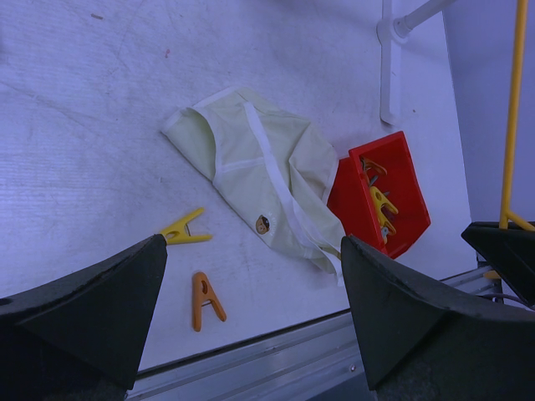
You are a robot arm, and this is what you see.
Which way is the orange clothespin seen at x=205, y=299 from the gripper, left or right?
I'd say left.
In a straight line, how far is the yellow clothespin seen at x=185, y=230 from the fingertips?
The fingertips are 203 millimeters from the yellow clothespin seen at x=185, y=230.
